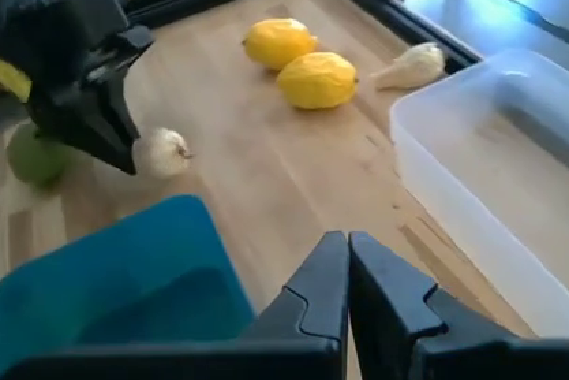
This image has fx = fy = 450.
Which side of centre, right or left, is the only one the garlic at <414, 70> is absent from?
=> Left.
Printed on a clear overhead transparency and flipped over, which side of the yellow lemon-shaped toy fruit at <317, 79> would the garlic show up on, right or left?
=> Left.
